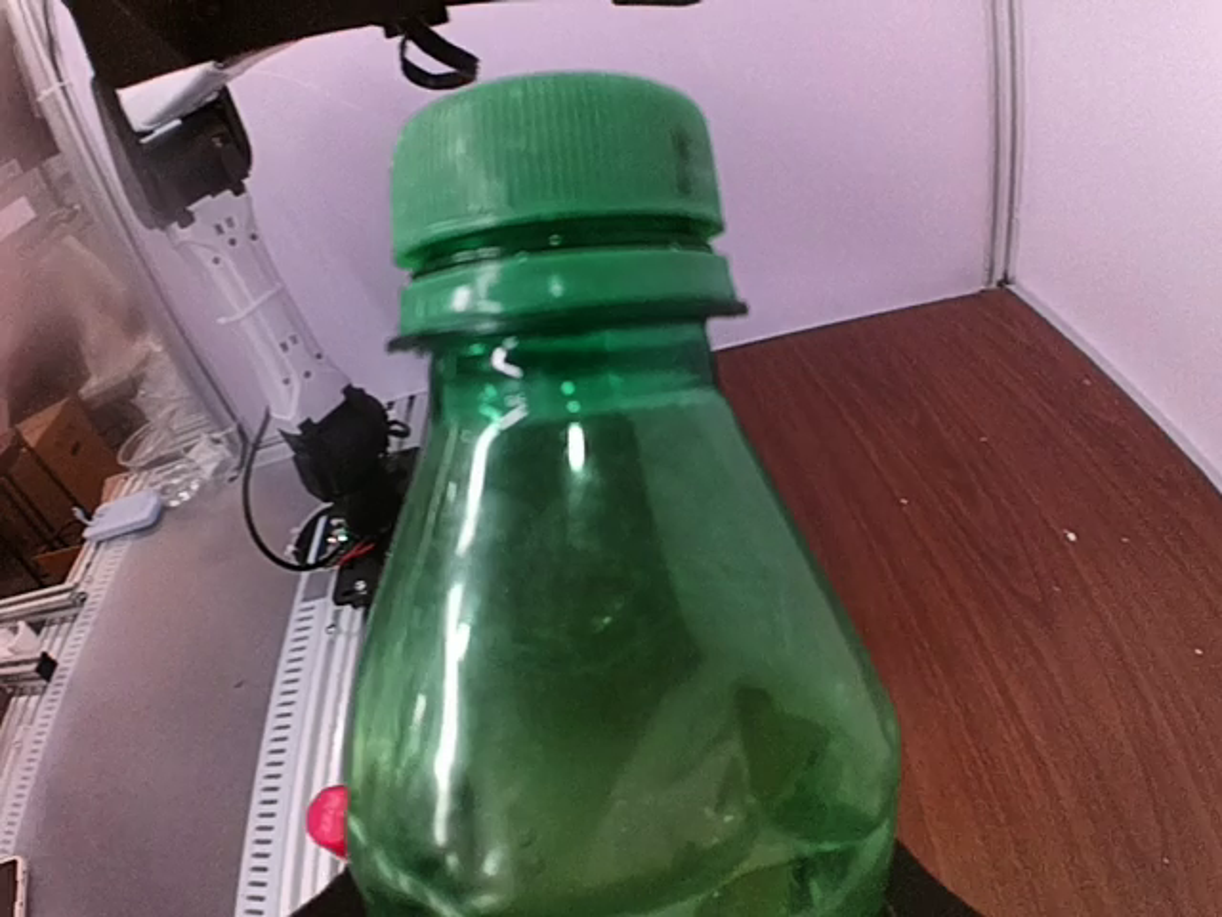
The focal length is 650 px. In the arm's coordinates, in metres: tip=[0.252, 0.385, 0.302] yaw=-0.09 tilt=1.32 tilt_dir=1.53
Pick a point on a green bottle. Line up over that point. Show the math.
Green bottle: pixel (611, 650)
Spot straight below the gripper: (630, 801)
Gap right in the image ~ 0.009 m (as if seen from straight overhead; perspective puts the point's pixel left of the landing spot)
Gap up in the image ~ -0.007 m (as if seen from straight overhead; perspective puts the point's pixel above the landing spot)
Image right, in the arm's axes = (cos(yaw), sin(yaw)) = (cos(-0.09), sin(-0.09)) = (0.996, -0.090)
Image up, in the arm's axes = (-sin(yaw), cos(yaw)) = (0.090, 0.996)
Move = gap right * image right + gap up * image up = 0.009 * (0.996, -0.090) + (-0.007) * (0.090, 0.996) = (0.008, -0.008) m
Target = tip + move = (0.252, 0.385) + (0.008, -0.008) = (0.260, 0.377) m
Length of the move = sqrt(0.008**2 + (-0.008)**2) = 0.011 m
Lined up to begin with (within 0.02 m)? 0.011 < 0.02, so yes
